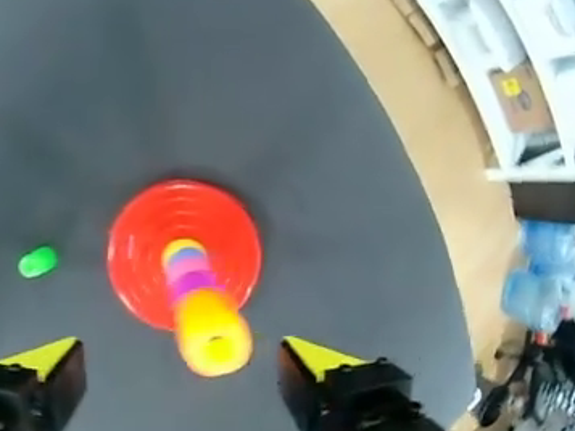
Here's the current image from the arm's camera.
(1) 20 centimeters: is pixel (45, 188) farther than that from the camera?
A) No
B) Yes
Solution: B
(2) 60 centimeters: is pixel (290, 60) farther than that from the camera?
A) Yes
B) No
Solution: B
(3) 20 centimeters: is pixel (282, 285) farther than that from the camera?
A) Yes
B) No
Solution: A
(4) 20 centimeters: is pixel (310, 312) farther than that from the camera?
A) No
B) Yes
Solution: B
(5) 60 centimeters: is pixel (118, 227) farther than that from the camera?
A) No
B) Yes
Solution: A
